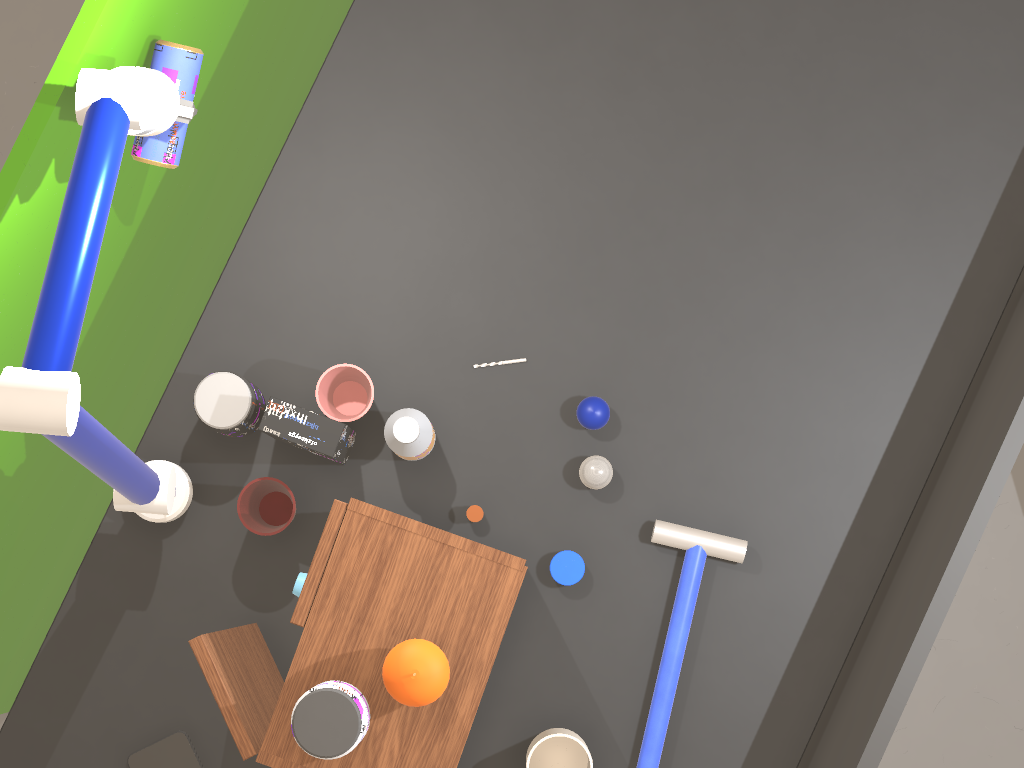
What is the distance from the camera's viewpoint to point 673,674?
251.8 centimetres

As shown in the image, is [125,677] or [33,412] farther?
[125,677]

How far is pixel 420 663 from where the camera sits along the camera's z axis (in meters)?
2.032

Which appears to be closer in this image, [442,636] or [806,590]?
[442,636]

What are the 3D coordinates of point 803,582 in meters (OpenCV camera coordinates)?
(0.344, 0.234, 2.552)

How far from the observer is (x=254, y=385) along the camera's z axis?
253.1cm

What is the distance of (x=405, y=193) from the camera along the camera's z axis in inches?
102.00

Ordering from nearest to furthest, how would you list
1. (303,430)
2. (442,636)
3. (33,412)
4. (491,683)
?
(33,412)
(442,636)
(303,430)
(491,683)

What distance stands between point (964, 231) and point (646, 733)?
27.86 inches

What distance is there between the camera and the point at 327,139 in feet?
8.518

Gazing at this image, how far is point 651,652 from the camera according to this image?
8.349ft

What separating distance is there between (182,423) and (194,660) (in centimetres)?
28.0

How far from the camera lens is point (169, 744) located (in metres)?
2.528

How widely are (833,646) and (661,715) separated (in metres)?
0.221

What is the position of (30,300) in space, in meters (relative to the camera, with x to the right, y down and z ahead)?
(-0.530, -0.092, 2.379)

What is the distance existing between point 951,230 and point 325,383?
2.523ft

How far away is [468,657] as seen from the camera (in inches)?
82.29
